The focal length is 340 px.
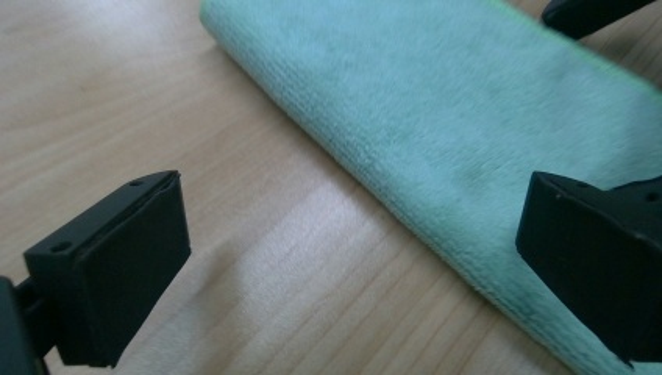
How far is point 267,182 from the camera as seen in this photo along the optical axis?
0.127 m

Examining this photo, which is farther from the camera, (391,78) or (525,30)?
(525,30)

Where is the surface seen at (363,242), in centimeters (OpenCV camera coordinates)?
(1.1, 1.9, 11.8)

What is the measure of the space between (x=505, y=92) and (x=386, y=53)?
5.3 cm

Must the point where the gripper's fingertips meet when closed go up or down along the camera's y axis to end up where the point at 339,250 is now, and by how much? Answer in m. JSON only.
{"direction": "down", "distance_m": 0.020}

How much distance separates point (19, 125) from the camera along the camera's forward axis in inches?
5.29

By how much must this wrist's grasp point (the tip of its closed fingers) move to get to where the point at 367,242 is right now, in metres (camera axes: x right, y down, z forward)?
(0.003, 0.017, 0.007)

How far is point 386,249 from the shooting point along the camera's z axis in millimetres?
118

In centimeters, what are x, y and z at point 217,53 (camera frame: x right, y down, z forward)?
(-5.2, -6.2, 15.6)

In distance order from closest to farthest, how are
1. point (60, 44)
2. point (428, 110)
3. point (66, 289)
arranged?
point (66, 289) → point (428, 110) → point (60, 44)

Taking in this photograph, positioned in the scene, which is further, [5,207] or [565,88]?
[565,88]

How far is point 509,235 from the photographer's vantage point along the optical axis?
0.324 ft

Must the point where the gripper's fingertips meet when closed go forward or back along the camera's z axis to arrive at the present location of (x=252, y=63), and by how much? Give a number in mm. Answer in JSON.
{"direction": "forward", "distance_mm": 25}

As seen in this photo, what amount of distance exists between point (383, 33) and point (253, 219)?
0.098 meters

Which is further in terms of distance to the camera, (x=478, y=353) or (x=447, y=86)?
(x=447, y=86)

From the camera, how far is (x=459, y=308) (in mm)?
110

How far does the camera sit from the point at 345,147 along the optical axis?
4.82 inches

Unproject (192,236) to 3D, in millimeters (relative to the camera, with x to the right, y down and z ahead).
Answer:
(-48, 17, 117)

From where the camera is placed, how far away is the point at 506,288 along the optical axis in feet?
0.309

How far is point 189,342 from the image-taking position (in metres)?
0.102

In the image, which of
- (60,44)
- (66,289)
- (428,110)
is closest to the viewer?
(66,289)

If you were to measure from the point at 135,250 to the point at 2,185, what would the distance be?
10.2 centimetres

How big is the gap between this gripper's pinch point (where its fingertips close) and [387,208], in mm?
18

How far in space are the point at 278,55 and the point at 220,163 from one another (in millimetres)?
48

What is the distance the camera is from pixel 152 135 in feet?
0.442

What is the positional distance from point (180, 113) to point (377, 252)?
9.7 cm

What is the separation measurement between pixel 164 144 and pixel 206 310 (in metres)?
0.067
